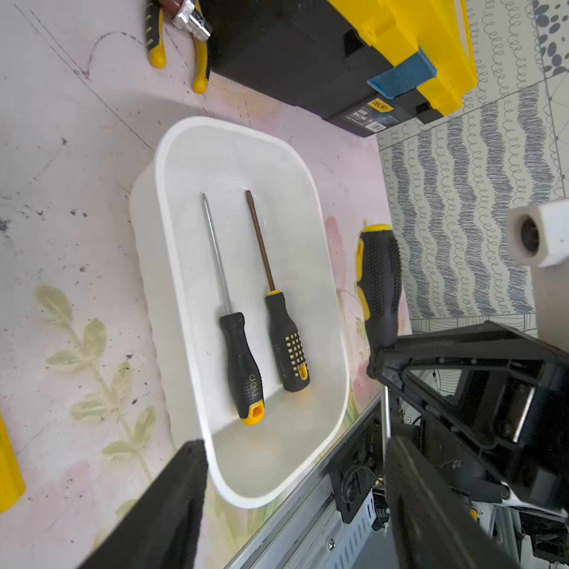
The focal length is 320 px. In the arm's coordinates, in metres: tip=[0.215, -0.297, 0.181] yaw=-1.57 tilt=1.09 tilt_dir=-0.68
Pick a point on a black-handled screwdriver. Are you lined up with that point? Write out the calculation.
Black-handled screwdriver: at (284, 333)
Spot straight below the gripper: (90, 418)
Gap right in the picture ≈ 0.150 m
Gap up in the picture ≈ 0.061 m
Picture right, in the arm's axes = (cos(yaw), sin(yaw)) = (cos(-1.57), sin(-1.57)) = (0.001, -1.000)
Picture up, in the arm's axes = (-sin(yaw), cos(yaw)) = (1.000, 0.001)
Move = gap right × picture right + gap up × picture up = 0.150 × (0.001, -1.000) + 0.061 × (1.000, 0.001) = (0.061, -0.150) m
Target = tip + move = (0.215, -0.297) + (0.061, -0.150) = (0.276, -0.447) m
Length of the move = √(0.061² + (-0.150)²) = 0.162 m
Lined up (within 0.02 m)? 0.162 ≥ 0.02, so no
